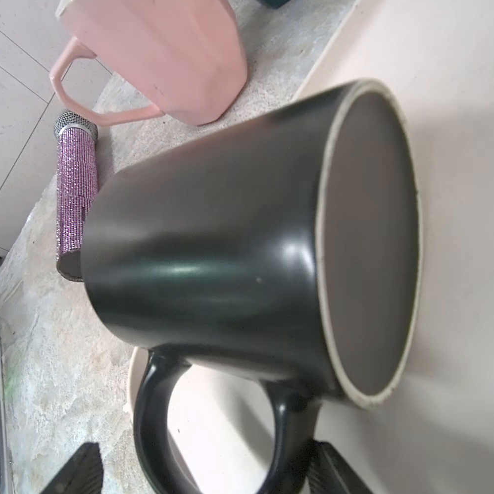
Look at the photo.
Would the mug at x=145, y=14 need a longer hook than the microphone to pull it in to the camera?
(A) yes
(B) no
(B) no
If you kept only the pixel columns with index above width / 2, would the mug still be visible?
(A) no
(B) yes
(A) no
